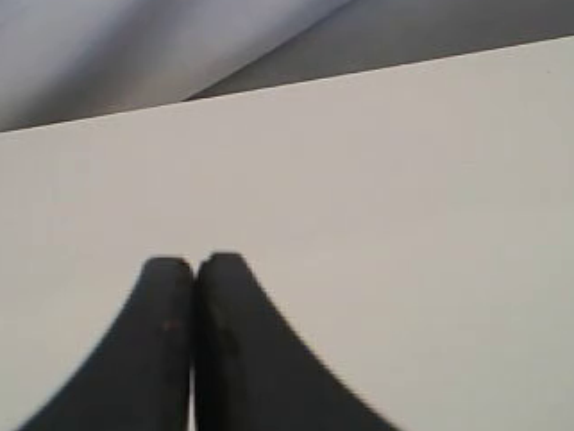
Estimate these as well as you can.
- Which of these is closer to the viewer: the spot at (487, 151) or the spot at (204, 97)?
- the spot at (487, 151)
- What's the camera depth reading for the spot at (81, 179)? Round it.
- ~0.62 metres
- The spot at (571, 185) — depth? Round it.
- ~0.52 metres
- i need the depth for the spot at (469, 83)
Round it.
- ~0.65 metres
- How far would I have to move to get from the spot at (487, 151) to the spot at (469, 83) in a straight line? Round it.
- ~0.10 metres
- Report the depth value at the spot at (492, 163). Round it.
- ~0.56 metres
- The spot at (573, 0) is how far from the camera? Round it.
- ~1.00 metres
